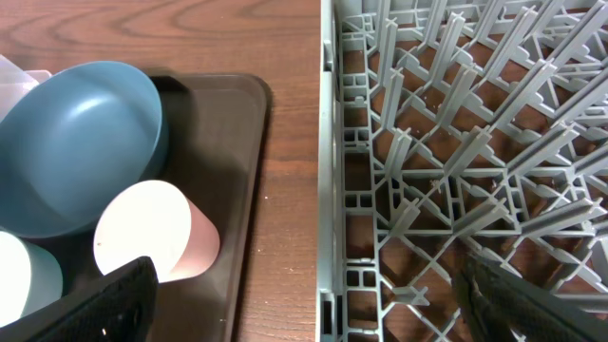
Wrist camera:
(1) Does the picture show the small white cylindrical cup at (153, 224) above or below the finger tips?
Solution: In the picture, the small white cylindrical cup at (153, 224) is above the finger tips.
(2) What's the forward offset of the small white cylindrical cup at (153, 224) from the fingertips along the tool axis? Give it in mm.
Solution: 114 mm along the approach axis.
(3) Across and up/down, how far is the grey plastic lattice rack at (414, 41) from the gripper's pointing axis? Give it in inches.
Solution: You'd move 5.0 in to the right and 2.3 in up.
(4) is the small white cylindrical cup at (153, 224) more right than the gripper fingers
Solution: no
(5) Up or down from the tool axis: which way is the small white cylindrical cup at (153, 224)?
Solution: Move down.
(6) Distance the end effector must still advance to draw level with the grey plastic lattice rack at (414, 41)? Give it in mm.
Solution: Estimated 307 mm.
